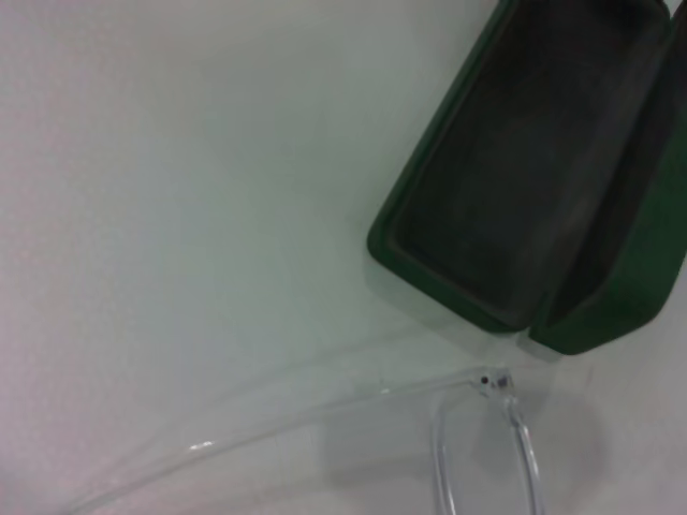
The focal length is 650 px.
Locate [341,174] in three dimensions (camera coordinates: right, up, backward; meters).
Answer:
(-0.003, 0.031, -0.236)

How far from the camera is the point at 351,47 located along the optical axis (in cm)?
24.8

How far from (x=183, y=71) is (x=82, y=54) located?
3.2 centimetres

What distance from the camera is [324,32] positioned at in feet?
0.808

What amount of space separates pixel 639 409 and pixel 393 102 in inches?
6.05

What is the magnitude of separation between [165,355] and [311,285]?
5.3 centimetres

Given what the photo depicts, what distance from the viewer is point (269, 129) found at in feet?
0.758

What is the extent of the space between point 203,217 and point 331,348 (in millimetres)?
62

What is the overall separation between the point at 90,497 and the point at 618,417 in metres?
0.191

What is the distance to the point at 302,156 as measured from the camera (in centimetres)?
23.3

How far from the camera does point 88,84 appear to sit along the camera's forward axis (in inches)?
8.54

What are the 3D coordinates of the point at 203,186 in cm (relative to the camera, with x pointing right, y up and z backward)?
(-5.0, 2.5, -22.1)

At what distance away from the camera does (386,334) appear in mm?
230

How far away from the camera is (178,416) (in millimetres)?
205

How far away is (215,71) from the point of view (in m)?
0.230

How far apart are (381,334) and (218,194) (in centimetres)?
7.4

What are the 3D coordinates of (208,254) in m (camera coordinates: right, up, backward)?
(-0.047, 0.001, -0.217)

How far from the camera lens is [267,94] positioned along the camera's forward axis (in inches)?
9.19
